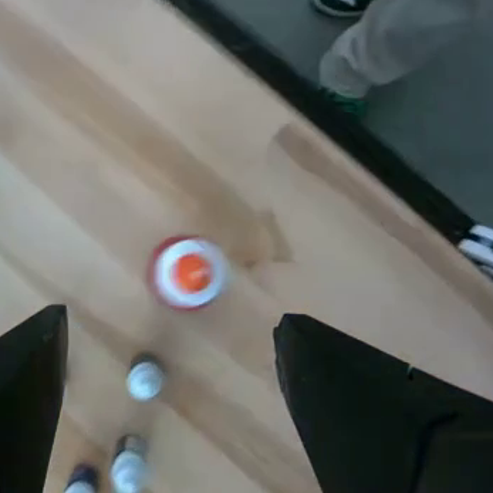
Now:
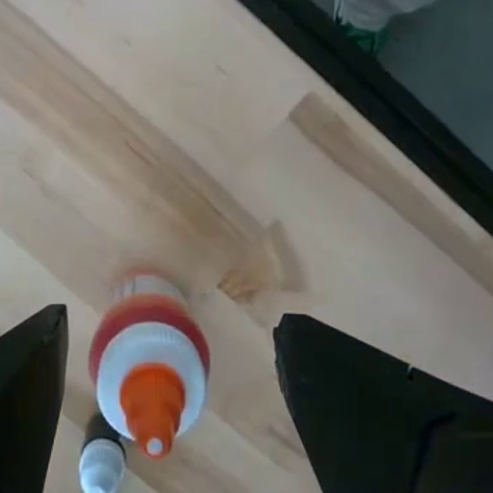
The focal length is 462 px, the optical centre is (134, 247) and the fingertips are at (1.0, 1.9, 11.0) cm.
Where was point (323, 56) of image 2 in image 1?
[298, 99]
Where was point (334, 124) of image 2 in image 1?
[308, 144]
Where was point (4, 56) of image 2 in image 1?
[73, 94]
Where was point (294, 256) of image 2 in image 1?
[283, 237]
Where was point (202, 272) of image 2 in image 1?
[216, 246]
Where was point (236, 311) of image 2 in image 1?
[241, 276]
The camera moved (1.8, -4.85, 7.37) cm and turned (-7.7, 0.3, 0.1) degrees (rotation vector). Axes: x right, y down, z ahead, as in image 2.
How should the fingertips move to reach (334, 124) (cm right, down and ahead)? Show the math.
In image 1: (308, 144)
Lens distortion: small
Corrected for the turn = (308, 144) rotated by (7.7, -0.3, -0.1) degrees = (312, 76)
Disparity in y = 76 - 124 = -48 px
Pixels from centre = 76 - 247 = -171 px
Depth = (focal length * move down - pixels from centre * move ahead) / disparity = (462 * (-4.85) - (-171) * 7.37) / (-48) = (-2240.7 - (-1260.27)) / (-48) = -980.43 / (-48) = 20.4 cm
Right of the camera = (x - centre x) * depth / focal length = (334 - 134) * 20.4 / 462 = 8.8 cm
Down from the camera = (y - centre y) * depth / focal length = (124 - 247) * 20.4 / 462 = -5.4 cm
Offset = (right, down, depth) - fingertips = (8.8, -5.4, 20.4) - (1.0, 1.9, 11.0) = (7.8, -7.3, 9.4) cm
Between the fingers? no
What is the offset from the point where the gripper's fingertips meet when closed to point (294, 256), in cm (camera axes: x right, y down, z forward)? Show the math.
In image 1: (283, 237)
Lens distortion: small
Corrected for the turn = (283, 237) rotated by (7.7, -0.3, -0.1) degrees = (282, 174)
Disparity in y = 174 - 256 = -82 px
Pixels from centre = 174 - 247 = -73 px
Depth = (focal length * move down - pixels from centre * move ahead) / disparity = (462 * (-4.85) - (-73) * 7.37) / (-82) = (-2240.7 - (-538.01)) / (-82) = -1702.69 / (-82) = 20.8 cm
Right of the camera = (x - centre x) * depth / focal length = (294 - 134) * 20.8 / 462 = 7.2 cm
Down from the camera = (y - centre y) * depth / focal length = (256 - 247) * 20.8 / 462 = 0.4 cm
Offset = (right, down, depth) - fingertips = (7.2, 0.4, 20.8) - (1.0, 1.9, 11.0) = (6.2, -1.5, 9.8) cm
Between the fingers? no
